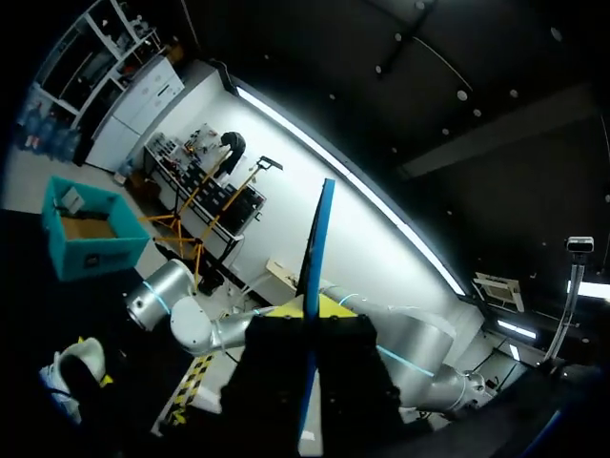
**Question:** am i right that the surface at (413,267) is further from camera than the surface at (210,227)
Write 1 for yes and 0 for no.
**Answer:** 1

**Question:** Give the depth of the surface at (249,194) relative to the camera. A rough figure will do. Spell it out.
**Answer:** two hundred seventy centimetres

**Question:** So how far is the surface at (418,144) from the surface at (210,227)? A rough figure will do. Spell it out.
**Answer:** three hundred centimetres

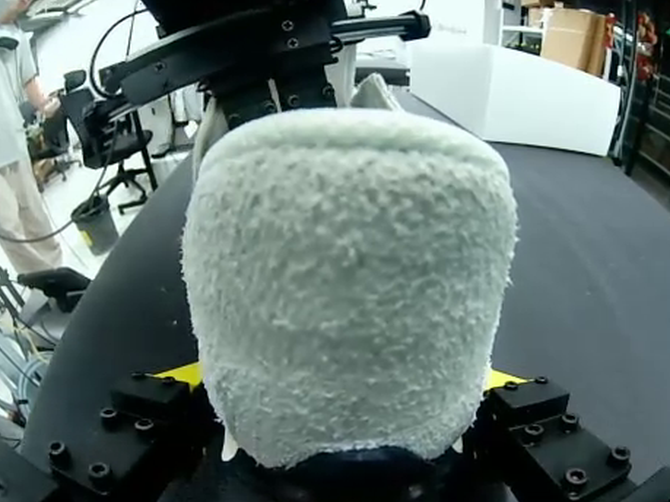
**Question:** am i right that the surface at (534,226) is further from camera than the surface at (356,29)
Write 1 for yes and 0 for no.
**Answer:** 1

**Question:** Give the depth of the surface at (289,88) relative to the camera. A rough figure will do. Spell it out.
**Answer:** eleven centimetres

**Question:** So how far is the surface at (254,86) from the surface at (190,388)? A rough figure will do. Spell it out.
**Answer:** eleven centimetres

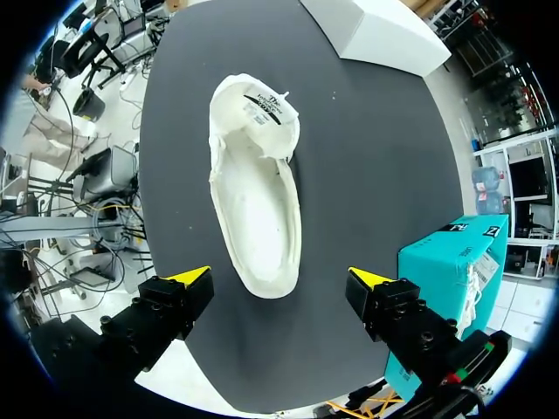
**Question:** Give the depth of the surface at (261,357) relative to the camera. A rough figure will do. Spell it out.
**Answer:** twenty-five centimetres

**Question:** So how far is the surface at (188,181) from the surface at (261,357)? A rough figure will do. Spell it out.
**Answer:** thirty-two centimetres

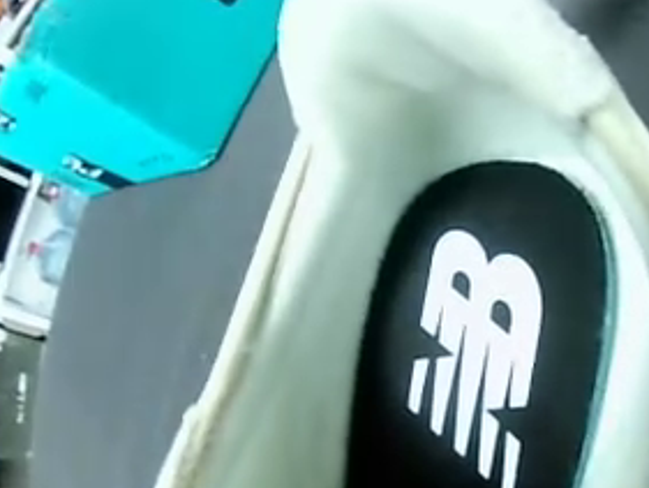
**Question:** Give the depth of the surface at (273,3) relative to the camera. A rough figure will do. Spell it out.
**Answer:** thirty-two centimetres

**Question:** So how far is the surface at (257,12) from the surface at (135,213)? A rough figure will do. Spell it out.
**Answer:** eighteen centimetres

